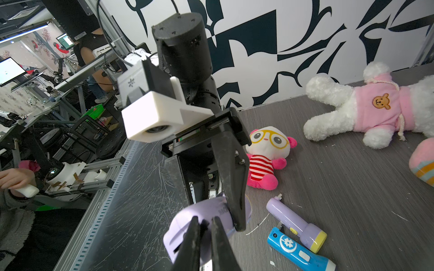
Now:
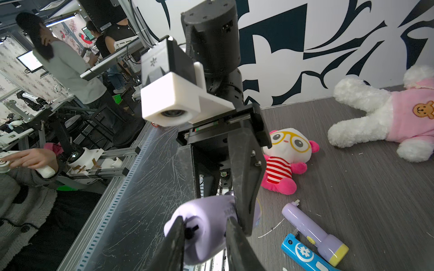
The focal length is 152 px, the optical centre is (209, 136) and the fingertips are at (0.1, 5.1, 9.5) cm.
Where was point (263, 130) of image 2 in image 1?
[242, 131]
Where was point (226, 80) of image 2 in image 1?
[201, 88]
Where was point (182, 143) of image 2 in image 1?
[168, 155]
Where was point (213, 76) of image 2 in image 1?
[189, 86]
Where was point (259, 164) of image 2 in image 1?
[243, 163]
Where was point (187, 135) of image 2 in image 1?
[171, 146]
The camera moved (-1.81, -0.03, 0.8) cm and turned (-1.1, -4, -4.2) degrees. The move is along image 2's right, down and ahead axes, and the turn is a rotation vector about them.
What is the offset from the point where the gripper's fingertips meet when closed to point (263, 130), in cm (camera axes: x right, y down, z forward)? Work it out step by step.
Match in image 1: (242, 131)
Lens distortion: small
Without the rotation = (242, 131) rotated by (1.1, 4, 4.2) degrees = (254, 131)
Shift in x = 254 - 263 = -9 px, too small to triangulate
Depth ≈ 15.8 cm
Right of the camera = (x - centre x) · depth / focal length = (263 - 209) · 15.8 / 152 = 5.6 cm
Down from the camera = (y - centre y) · depth / focal length = (130 - 136) · 15.8 / 152 = -0.6 cm
From the fingertips = (right, down, depth) - fingertips = (5.6, -0.6, 15.8) - (0.1, 5.1, 9.5) = (5.5, -5.7, 6.3) cm
Between the fingers? no
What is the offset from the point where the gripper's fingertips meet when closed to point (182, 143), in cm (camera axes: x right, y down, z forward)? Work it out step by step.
Match in image 1: (168, 155)
Lens distortion: small
Without the rotation = (168, 155) rotated by (1.1, 4, 4.2) degrees = (178, 149)
Shift in y = 149 - 143 = 6 px, too small to triangulate
Depth ≈ 19.0 cm
Right of the camera = (x - centre x) · depth / focal length = (182 - 209) · 19.0 / 152 = -3.4 cm
Down from the camera = (y - centre y) · depth / focal length = (143 - 136) · 19.0 / 152 = 0.9 cm
From the fingertips = (right, down, depth) - fingertips = (-3.4, 0.9, 19.0) - (0.1, 5.1, 9.5) = (-3.5, -4.2, 9.5) cm
Between the fingers? no
